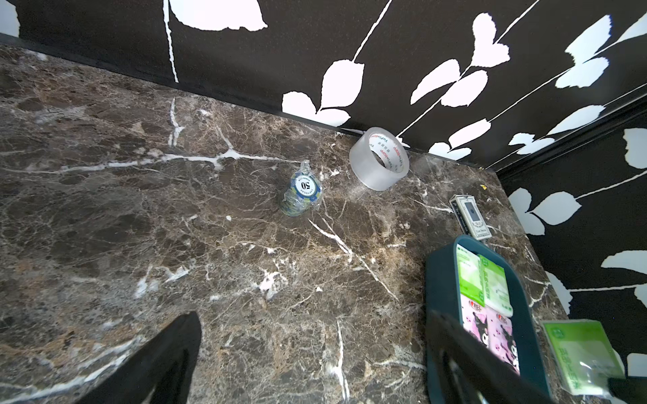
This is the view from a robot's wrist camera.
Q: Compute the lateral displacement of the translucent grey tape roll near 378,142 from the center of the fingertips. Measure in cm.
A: I'd say 11.4 cm to the right.
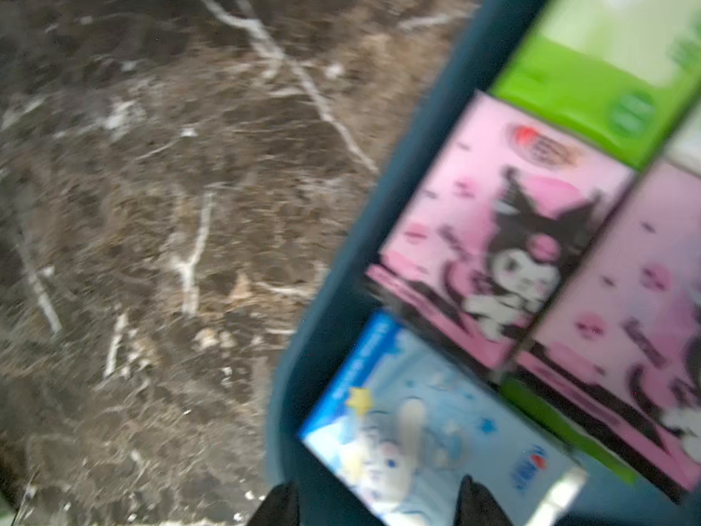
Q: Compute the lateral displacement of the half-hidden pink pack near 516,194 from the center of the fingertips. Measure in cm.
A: I'd say 4.3 cm to the right.
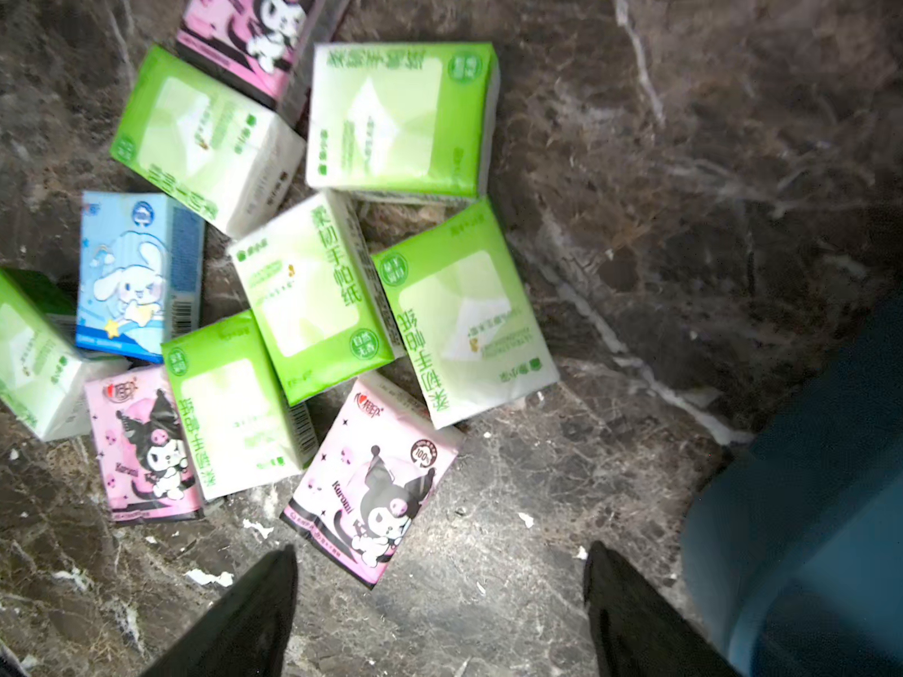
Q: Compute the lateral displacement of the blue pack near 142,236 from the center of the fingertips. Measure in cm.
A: I'd say 13.8 cm to the left.
